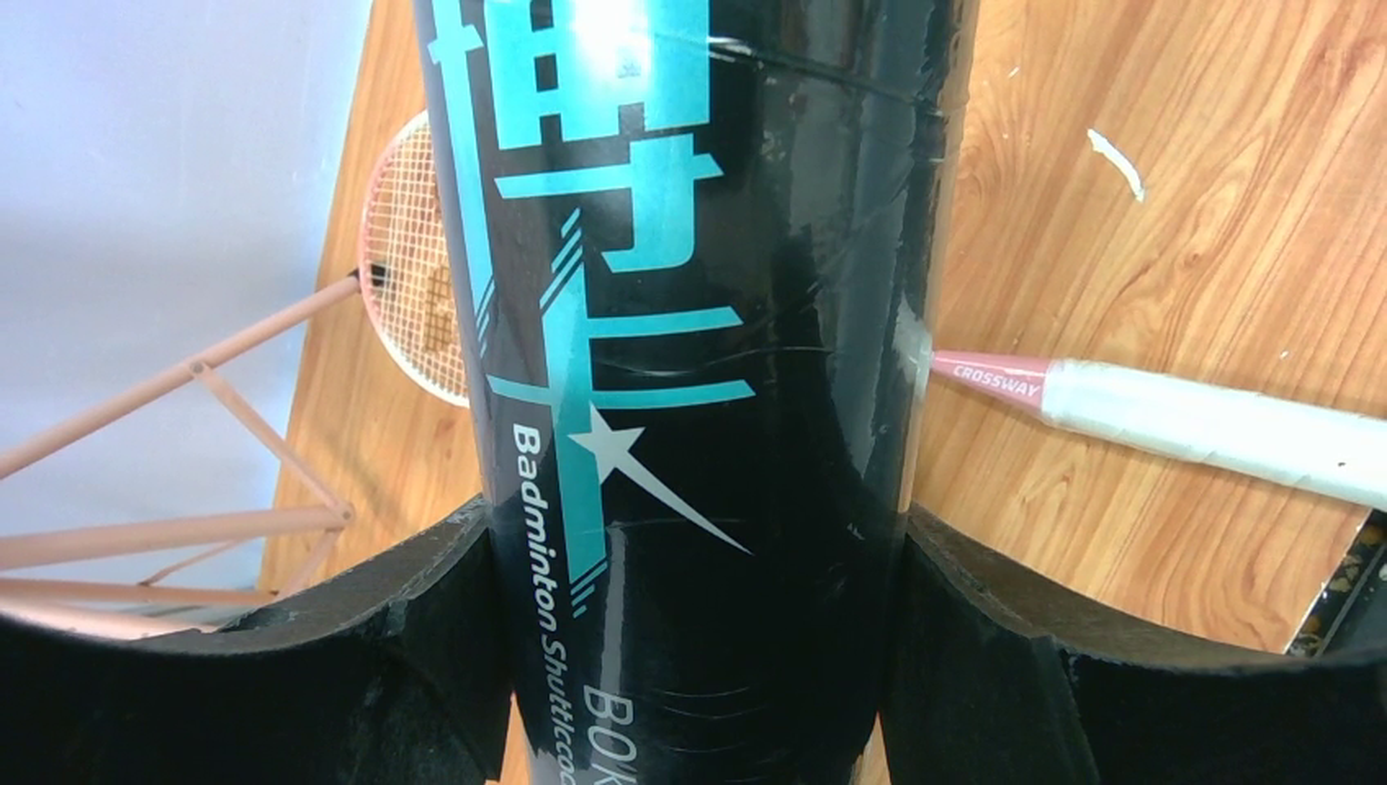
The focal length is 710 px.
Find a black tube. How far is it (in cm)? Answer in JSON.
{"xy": [695, 148], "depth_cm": 6.4}
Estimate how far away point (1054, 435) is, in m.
0.267
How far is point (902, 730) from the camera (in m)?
0.108
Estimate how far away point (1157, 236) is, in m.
0.248
